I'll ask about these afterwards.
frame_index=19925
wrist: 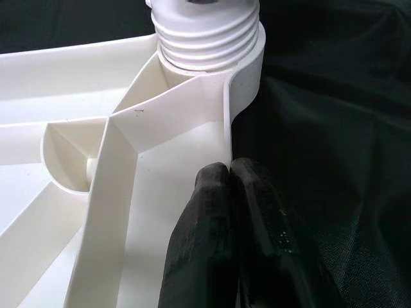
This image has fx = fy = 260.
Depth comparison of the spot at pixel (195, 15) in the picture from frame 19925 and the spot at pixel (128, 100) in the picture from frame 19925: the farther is the spot at pixel (128, 100) in the picture from frame 19925.
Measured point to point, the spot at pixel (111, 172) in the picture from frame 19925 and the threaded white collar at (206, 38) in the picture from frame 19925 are 8.2 centimeters apart.
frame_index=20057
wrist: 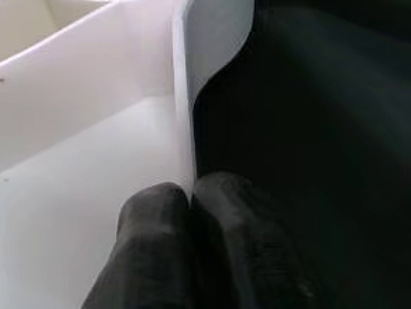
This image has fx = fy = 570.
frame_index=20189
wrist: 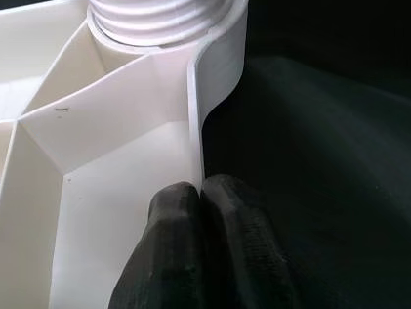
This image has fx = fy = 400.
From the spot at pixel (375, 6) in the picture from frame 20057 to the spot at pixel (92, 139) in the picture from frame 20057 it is 9.0 centimeters.
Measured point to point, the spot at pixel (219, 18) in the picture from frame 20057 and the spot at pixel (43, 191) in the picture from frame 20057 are 6.5 centimeters apart.
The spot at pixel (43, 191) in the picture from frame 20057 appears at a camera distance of 14.9 centimeters.
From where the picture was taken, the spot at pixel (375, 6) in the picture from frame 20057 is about 16.8 centimeters away.
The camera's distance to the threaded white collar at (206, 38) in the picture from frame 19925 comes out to 11.7 centimeters.
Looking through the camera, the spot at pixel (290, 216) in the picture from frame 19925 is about 6.3 centimeters away.
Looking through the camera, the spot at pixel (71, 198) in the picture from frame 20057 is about 14.6 centimeters away.
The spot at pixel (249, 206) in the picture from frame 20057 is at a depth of 7.9 centimeters.
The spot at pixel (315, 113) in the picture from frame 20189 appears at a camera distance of 15.5 centimeters.
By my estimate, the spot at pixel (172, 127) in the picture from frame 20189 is 16.0 centimeters from the camera.
